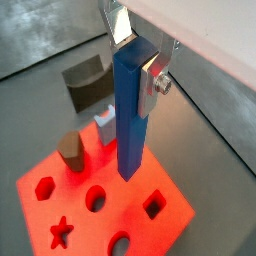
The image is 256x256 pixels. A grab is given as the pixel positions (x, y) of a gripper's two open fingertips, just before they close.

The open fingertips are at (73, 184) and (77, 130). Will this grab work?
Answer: Yes

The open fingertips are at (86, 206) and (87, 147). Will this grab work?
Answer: No

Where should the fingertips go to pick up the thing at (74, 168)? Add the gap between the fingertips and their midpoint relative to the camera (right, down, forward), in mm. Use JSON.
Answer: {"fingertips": [[58, 167], [89, 142]], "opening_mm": 64, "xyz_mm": [-93, 36, 289]}

